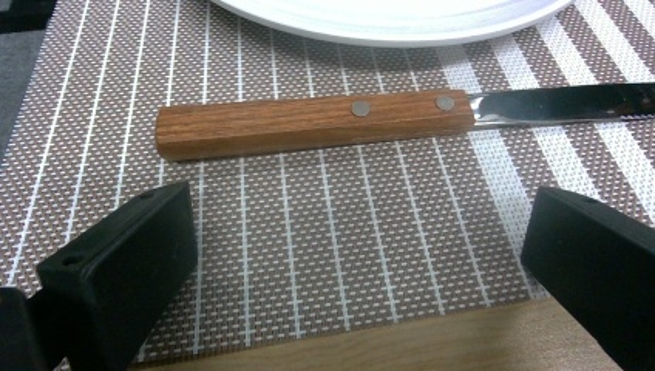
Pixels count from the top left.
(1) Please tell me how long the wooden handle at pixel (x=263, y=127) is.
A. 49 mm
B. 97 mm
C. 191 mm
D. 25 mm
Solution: B
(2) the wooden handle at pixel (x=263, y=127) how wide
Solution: 15 mm.
